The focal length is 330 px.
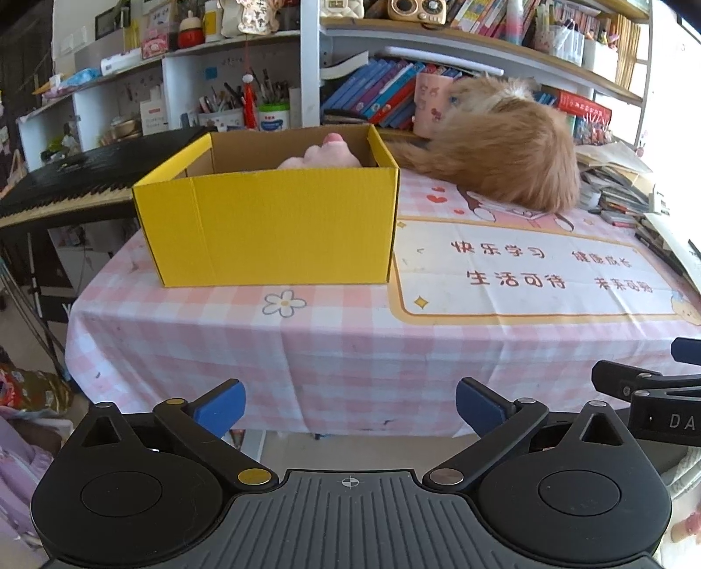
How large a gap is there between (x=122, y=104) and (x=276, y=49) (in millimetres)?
635

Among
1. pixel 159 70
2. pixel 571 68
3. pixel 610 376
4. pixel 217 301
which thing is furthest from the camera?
pixel 159 70

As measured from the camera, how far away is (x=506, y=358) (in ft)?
0.92

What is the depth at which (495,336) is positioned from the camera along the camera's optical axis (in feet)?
0.89

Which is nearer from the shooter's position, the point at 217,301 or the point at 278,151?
the point at 217,301

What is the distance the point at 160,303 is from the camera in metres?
0.29

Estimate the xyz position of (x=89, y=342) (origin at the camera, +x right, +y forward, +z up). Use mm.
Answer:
(-324, 305, -51)

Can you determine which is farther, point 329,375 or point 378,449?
point 378,449

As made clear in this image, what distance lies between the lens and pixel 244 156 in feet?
1.37

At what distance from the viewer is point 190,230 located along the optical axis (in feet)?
0.87

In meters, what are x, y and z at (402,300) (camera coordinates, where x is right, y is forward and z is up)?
(0.048, 0.305, 0.001)

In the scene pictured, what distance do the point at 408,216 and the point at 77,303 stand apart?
1.469 ft

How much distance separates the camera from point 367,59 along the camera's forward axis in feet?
2.01

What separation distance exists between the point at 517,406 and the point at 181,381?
1.171 ft

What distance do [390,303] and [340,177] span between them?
4.83 inches

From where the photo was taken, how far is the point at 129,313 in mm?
277

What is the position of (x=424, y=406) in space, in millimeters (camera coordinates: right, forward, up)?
(78, 335, -113)

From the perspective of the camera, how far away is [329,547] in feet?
0.14

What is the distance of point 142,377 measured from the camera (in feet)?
1.14

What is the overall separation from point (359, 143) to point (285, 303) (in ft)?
0.85

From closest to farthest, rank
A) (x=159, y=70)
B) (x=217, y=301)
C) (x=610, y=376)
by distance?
(x=610, y=376) < (x=217, y=301) < (x=159, y=70)

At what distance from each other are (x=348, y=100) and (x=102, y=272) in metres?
0.68

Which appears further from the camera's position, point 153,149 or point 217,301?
point 153,149
